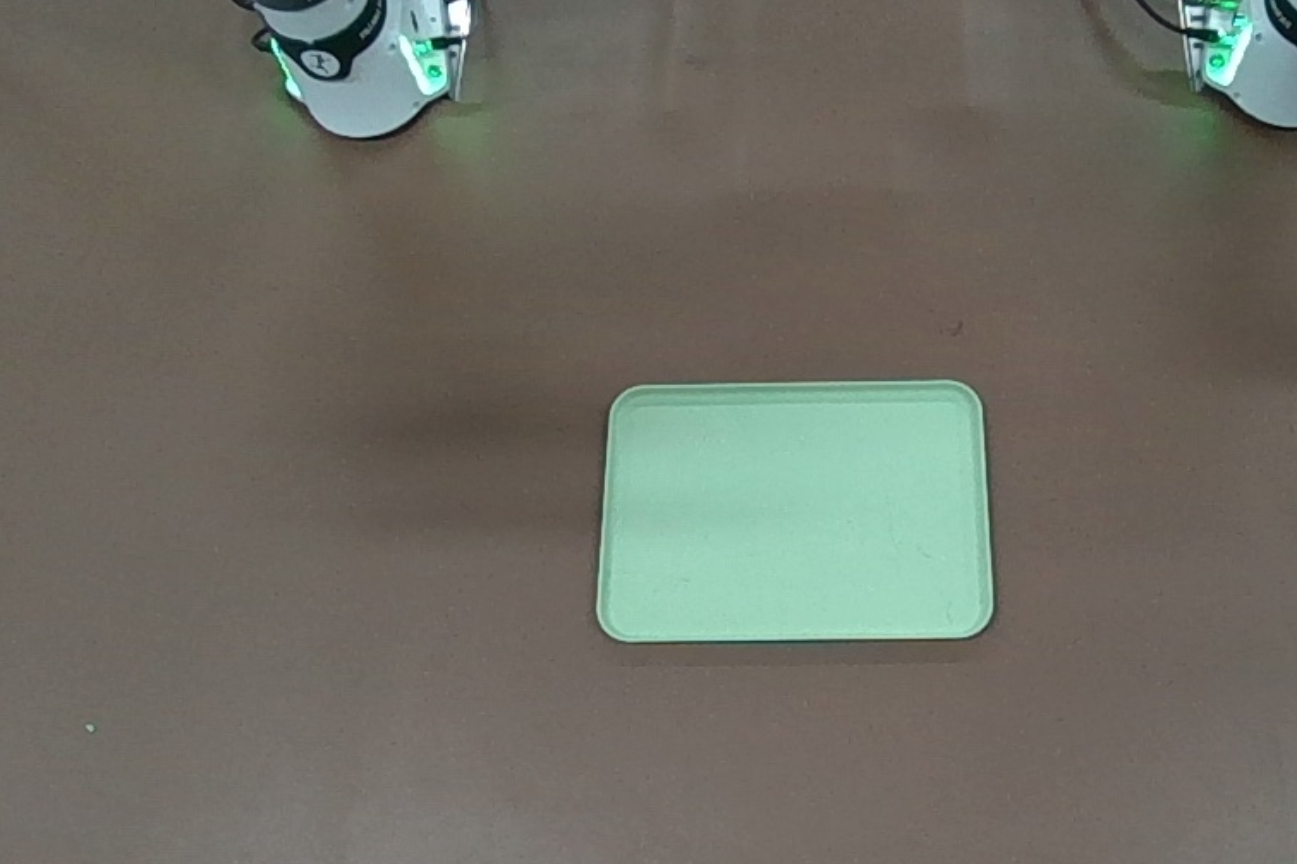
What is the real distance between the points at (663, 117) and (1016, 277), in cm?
44.4
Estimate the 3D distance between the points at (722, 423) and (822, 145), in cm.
35.3
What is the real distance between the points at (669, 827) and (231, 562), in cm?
51.7
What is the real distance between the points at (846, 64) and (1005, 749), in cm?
79.4
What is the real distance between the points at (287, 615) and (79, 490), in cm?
27.1
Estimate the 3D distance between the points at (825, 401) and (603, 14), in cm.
57.8
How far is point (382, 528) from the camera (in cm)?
113.8
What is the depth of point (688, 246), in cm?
124.7
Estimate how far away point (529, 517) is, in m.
1.14
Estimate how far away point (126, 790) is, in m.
1.05
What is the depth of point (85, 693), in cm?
108.2
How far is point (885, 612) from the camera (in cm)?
109.3
